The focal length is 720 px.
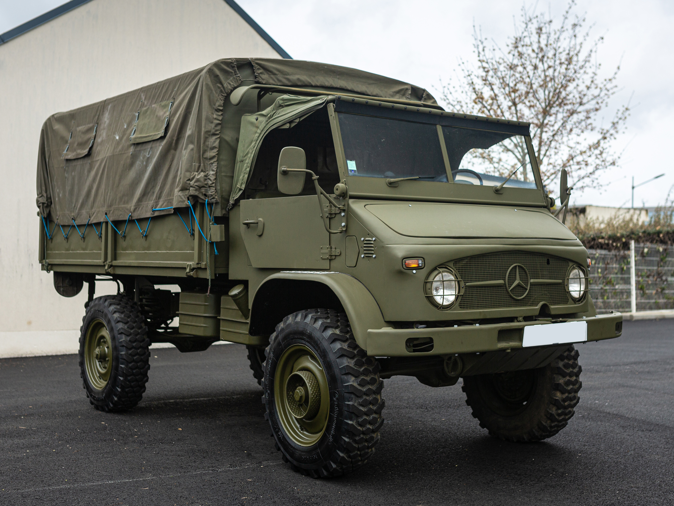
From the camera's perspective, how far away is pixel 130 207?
23.6 feet

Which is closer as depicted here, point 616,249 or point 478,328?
point 478,328

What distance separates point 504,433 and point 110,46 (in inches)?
406

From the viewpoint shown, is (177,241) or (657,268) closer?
(177,241)

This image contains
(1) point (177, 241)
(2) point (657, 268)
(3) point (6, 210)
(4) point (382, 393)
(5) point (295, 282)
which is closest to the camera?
(5) point (295, 282)

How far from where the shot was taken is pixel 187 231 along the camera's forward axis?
6342 millimetres

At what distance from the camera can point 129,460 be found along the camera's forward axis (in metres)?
5.33

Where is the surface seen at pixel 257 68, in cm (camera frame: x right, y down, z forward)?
(-71, -164, 636)

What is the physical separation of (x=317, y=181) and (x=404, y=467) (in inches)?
84.0

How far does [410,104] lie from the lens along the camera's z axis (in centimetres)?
618

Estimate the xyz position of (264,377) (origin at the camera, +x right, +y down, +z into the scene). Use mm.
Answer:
(-532, 910, 5244)

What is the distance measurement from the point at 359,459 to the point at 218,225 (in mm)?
2393

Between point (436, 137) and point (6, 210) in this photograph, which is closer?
point (436, 137)

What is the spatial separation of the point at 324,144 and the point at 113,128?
10.9 ft

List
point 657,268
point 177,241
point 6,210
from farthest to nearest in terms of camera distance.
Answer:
1. point 657,268
2. point 6,210
3. point 177,241

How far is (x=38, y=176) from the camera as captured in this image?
901 centimetres

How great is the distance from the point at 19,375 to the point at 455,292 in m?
7.56

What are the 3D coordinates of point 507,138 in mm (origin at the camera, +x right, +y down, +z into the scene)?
(1434, -958, 6038)

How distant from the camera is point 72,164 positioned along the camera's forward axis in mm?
8477

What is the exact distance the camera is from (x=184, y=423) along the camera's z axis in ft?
21.9

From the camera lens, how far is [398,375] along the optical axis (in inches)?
247

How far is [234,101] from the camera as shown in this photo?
6.15 m

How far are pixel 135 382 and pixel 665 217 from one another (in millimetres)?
17396
